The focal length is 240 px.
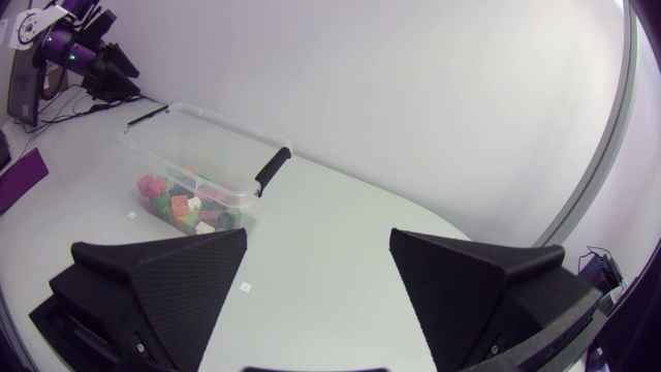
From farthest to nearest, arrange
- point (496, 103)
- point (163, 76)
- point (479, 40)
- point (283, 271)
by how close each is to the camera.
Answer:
point (163, 76), point (496, 103), point (479, 40), point (283, 271)

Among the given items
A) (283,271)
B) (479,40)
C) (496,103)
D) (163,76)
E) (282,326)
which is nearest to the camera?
(282,326)

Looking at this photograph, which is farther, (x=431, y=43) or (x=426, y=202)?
(x=426, y=202)

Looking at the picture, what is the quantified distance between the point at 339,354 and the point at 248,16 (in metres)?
0.830

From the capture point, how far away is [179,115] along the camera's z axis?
427mm

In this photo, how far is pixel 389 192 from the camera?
0.705 metres

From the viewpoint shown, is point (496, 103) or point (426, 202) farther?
point (426, 202)

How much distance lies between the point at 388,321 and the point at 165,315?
1.345 feet

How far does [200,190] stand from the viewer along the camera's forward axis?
0.265m

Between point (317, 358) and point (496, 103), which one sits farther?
point (496, 103)

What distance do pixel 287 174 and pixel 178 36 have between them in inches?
26.00

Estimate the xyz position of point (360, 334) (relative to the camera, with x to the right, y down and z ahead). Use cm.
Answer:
(6.6, 26.5, 32.0)

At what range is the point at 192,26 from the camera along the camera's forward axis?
0.603m

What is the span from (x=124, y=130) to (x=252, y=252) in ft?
1.069

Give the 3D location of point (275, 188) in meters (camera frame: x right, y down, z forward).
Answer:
(-0.113, 0.036, 0.574)

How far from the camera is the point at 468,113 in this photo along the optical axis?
54.1 centimetres

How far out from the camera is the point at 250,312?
0.306 meters

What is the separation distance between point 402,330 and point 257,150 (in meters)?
0.428

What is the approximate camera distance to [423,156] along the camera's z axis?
64.0 cm

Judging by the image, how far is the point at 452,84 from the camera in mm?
519

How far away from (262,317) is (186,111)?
1.384 ft

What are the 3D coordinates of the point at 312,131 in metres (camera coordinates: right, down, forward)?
(-0.026, -0.127, 0.696)

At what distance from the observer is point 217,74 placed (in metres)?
0.677
